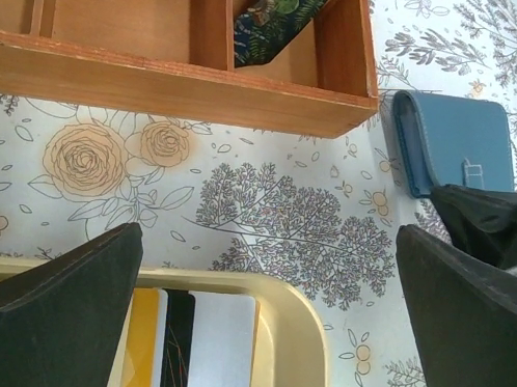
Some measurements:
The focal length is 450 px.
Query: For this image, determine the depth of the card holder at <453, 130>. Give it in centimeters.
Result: The card holder at <453, 130> sits about 30.5 cm away.
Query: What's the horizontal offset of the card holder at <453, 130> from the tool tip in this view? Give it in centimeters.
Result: Around 12.3 cm to the right.
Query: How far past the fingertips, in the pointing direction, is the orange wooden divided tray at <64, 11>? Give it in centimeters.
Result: Still 13.5 cm.
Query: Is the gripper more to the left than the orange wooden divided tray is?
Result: No.
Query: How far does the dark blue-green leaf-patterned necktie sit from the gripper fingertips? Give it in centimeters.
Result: Around 15.3 cm to the dark blue-green leaf-patterned necktie.
